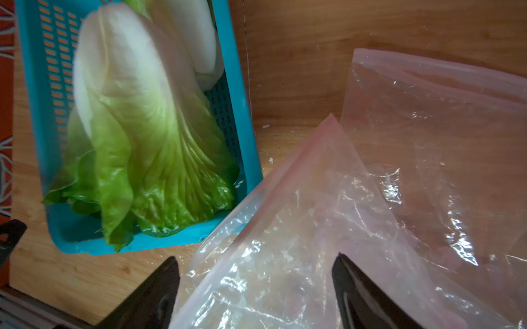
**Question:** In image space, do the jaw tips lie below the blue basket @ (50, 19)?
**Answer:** yes

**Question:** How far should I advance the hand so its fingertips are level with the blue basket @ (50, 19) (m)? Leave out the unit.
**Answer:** 0.20

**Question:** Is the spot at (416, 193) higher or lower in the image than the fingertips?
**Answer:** higher

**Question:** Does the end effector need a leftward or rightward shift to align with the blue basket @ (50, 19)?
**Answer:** left

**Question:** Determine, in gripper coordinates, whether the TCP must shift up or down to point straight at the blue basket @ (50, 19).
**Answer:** up

